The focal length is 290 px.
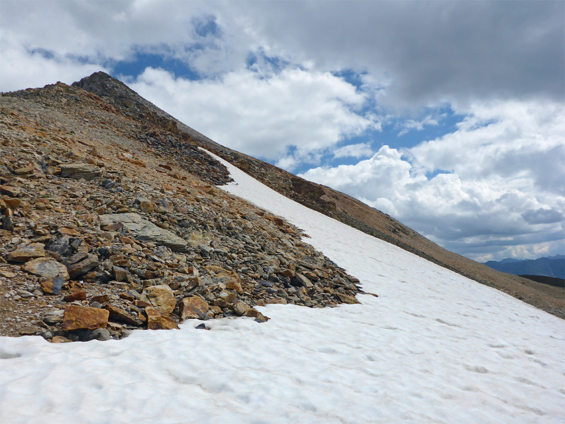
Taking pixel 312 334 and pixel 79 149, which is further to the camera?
pixel 79 149

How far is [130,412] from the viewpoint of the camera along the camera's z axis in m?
3.00

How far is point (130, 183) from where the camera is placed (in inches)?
402

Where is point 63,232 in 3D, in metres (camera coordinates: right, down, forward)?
(-4.94, 0.45, 6.48)

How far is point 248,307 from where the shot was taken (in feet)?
21.5

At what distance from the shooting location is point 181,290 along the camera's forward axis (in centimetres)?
647

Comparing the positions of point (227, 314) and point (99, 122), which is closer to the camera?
point (227, 314)

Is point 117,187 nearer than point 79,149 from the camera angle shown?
Yes

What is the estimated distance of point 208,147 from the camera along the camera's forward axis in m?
32.4

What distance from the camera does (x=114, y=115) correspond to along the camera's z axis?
77.0 feet

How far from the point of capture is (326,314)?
24.1 ft

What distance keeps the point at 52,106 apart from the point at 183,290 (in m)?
21.3

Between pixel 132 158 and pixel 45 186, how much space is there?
7.07 metres

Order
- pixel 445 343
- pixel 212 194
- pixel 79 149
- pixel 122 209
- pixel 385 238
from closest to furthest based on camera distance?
pixel 445 343
pixel 122 209
pixel 79 149
pixel 212 194
pixel 385 238

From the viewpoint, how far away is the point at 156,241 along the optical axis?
783 cm

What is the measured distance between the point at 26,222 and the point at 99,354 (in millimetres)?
4311

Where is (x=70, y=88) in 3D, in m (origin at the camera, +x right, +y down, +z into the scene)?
(-17.63, -10.24, 23.94)

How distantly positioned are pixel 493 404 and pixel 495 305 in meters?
9.13

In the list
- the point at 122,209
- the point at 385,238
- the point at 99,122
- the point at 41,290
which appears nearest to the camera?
the point at 41,290

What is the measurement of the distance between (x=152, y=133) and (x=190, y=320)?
20399 millimetres

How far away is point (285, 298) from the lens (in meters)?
7.67

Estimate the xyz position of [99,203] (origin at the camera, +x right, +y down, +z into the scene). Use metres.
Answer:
(-5.26, -0.23, 8.28)

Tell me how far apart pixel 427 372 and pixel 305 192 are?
76.3 feet
